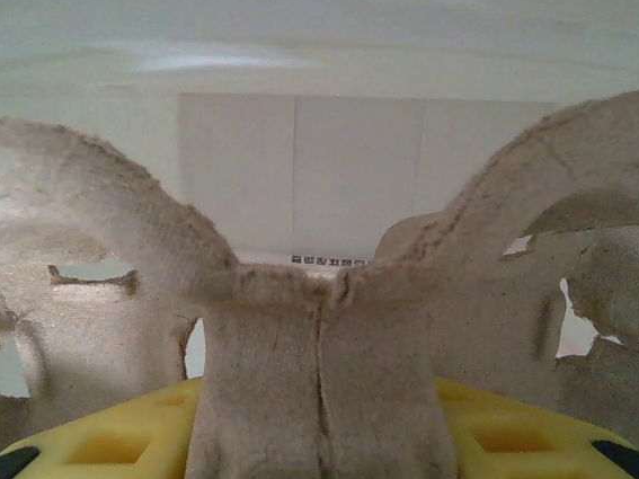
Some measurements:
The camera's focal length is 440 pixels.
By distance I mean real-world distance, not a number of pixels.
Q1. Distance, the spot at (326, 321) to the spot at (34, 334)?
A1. ~6.9 centimetres

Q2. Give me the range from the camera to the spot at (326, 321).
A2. ~6.2 centimetres

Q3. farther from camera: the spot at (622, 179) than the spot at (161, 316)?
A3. No

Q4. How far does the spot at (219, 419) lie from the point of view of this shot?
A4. ~6.0 centimetres

